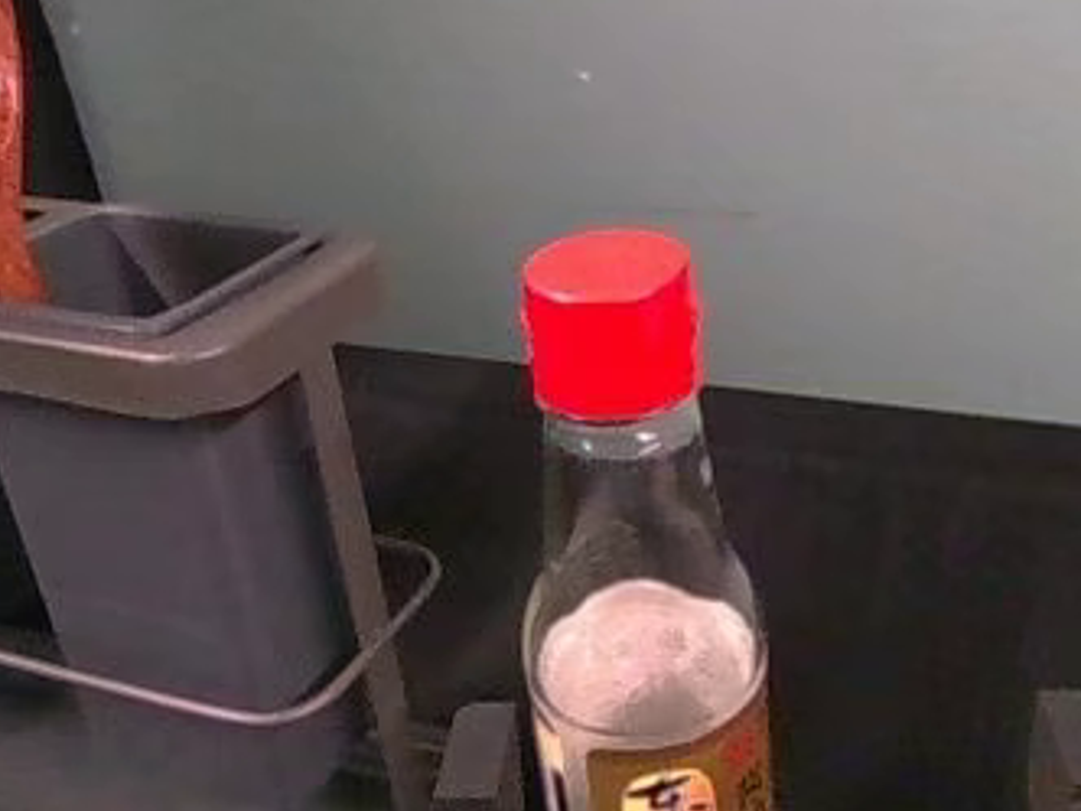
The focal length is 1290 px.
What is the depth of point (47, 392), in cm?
22.7
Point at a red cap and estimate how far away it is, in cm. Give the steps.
Pixel: (607, 294)
Edge pixels: (612, 232), (612, 418)
Size in the image = 418 - 232 = 186 px
True size ≈ 3.3 cm
Depth = focal length · true size / size in the image = 1290 · 3.3 / 186 = 22.9 cm
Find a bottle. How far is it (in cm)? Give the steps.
Pixel: (643, 623)
Edge pixels: (525, 638), (757, 605)
Size in the image = √((757 - 525)² + (638 - 605)²) = 234 px
True size ≈ 4.5 cm
Depth = focal length · true size / size in the image = 1290 · 4.5 / 234 = 24.8 cm
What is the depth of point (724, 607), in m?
0.24
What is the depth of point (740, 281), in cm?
86.7
